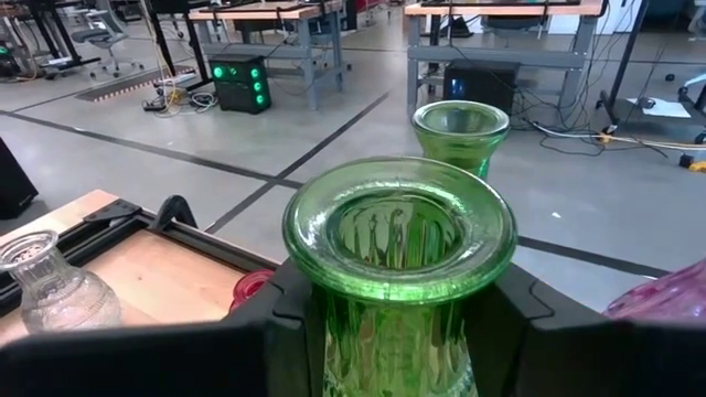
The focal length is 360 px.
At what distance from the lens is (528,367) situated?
65 mm

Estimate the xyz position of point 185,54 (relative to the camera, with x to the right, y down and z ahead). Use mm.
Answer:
(-1994, -1715, 4294)

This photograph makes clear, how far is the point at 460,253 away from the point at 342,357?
0.132 feet

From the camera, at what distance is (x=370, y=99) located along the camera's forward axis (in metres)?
3.30

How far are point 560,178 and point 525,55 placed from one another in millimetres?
1019

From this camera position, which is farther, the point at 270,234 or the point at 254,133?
the point at 254,133

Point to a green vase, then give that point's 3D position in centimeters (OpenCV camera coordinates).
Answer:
[397, 236], at (1.3, 1.1, 9.8)

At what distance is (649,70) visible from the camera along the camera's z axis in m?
3.30

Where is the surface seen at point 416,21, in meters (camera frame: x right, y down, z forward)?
(0.501, -1.348, 2.744)

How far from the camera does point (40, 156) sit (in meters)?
2.76

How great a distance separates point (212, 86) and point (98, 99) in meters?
1.40

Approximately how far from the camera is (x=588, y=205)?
1857mm

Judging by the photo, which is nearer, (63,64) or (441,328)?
(441,328)

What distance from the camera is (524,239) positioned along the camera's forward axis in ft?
5.53

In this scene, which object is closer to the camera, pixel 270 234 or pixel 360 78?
pixel 270 234

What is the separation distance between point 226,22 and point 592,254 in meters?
3.52

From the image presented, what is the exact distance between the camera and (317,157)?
8.000 feet

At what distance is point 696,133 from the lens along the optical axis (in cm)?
237.7
